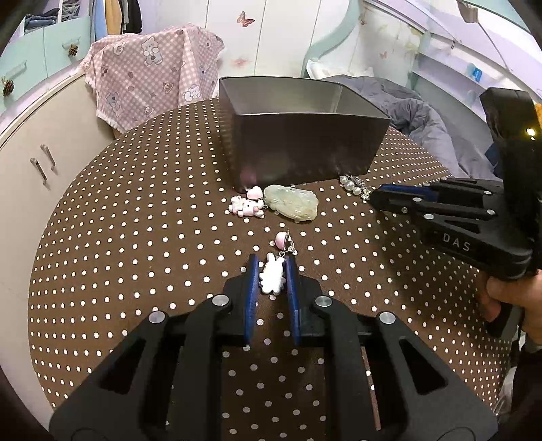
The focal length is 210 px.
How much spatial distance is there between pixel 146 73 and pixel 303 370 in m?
0.996

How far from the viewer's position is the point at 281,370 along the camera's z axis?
0.285ft

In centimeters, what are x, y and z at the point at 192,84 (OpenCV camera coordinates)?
(-31.5, -49.8, 68.3)

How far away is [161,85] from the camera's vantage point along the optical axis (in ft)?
2.197

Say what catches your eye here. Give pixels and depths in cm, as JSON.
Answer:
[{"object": "pink checked cloth", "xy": [152, 77], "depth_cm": 63.6}, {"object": "pale green jade pendant", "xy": [292, 202], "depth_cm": 15.5}, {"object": "pink cat charm", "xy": [246, 205], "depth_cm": 14.9}, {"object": "brown polka-dot table", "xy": [136, 237], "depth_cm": 12.6}, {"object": "dark metal box", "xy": [305, 149], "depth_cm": 15.2}, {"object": "white bunny charm", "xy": [271, 276], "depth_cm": 12.0}]

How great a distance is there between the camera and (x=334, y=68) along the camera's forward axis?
1.341 m

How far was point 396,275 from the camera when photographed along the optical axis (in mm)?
132

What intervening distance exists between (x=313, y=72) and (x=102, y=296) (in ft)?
5.370

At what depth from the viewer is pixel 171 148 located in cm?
19.4

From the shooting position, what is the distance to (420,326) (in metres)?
0.104

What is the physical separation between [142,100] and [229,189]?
0.878m

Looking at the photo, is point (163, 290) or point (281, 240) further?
point (281, 240)

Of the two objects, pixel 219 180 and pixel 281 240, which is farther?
pixel 219 180

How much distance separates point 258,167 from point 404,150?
0.818 ft

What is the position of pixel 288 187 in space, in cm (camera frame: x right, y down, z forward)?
(1.3, -1.8, 16.5)

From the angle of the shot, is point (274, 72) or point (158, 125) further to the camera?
point (274, 72)

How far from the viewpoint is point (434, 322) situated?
10.6cm

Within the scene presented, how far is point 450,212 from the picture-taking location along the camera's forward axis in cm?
10.2
